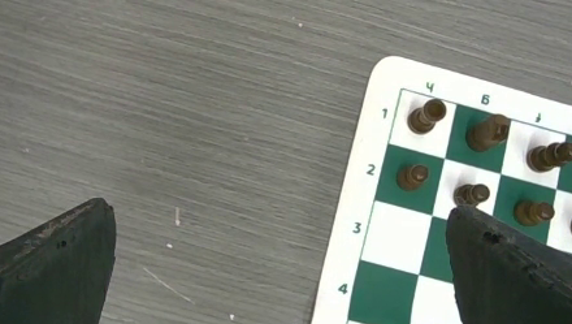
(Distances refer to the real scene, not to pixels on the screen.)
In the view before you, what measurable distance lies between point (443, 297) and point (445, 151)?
89 millimetres

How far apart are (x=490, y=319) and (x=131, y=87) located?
0.28 metres

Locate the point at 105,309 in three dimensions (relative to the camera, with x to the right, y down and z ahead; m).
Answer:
(-0.104, 0.085, 0.328)

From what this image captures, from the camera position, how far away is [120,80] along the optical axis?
0.35 meters

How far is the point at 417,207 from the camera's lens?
0.35 meters

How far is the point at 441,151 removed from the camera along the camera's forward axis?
0.35m

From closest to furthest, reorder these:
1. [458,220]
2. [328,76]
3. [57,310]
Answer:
[57,310], [458,220], [328,76]

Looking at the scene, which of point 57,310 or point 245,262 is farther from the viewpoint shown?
point 245,262

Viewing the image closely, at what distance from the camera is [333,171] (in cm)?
34.8

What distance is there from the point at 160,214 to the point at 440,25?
0.709ft

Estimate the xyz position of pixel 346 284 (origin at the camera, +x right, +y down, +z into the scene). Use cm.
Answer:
(3.6, 7.3, 33.6)

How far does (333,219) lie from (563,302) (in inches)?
10.21

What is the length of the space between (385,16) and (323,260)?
6.42 inches

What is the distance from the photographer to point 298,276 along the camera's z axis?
1.105ft

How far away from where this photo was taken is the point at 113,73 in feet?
1.15

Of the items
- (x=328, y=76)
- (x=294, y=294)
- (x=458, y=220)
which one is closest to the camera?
(x=458, y=220)

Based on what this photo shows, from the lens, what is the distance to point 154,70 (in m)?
0.35

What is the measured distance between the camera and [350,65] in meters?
0.36

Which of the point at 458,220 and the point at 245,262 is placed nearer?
the point at 458,220

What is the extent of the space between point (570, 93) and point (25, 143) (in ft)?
1.14

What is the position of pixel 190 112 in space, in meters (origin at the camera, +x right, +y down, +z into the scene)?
(-0.059, -0.031, 0.349)

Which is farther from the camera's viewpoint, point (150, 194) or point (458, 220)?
point (150, 194)

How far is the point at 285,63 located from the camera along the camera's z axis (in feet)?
1.17
